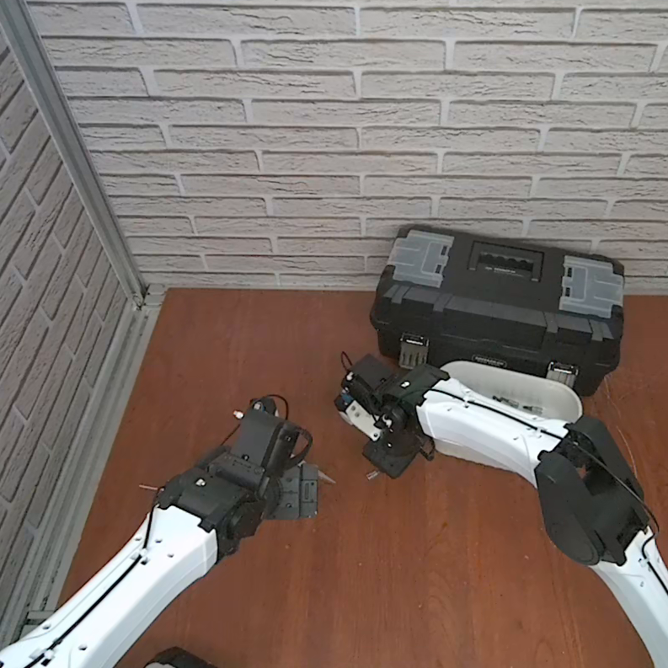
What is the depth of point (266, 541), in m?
0.91
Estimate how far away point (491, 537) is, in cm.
91.3
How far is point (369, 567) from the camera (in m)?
0.88
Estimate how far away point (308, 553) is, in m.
0.90
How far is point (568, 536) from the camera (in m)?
0.60
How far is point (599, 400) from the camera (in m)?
1.07
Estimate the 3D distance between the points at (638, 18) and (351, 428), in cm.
71.4
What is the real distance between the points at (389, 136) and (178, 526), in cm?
71.4
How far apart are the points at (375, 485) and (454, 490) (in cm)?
12.5
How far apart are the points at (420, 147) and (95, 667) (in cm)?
85.2
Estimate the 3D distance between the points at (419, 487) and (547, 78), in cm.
65.9
